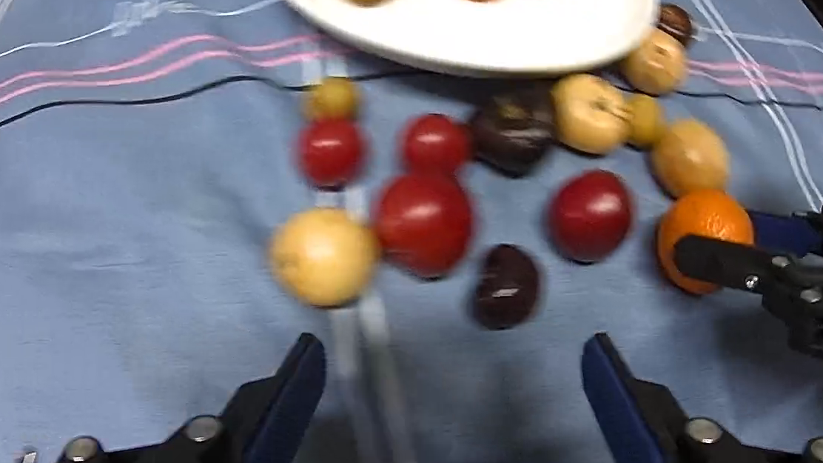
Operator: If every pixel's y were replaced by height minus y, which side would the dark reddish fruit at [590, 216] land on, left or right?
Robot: right
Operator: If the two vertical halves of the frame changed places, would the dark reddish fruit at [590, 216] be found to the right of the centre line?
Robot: no
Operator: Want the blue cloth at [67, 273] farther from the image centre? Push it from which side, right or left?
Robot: right
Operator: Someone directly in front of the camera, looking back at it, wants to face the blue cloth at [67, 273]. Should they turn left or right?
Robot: right
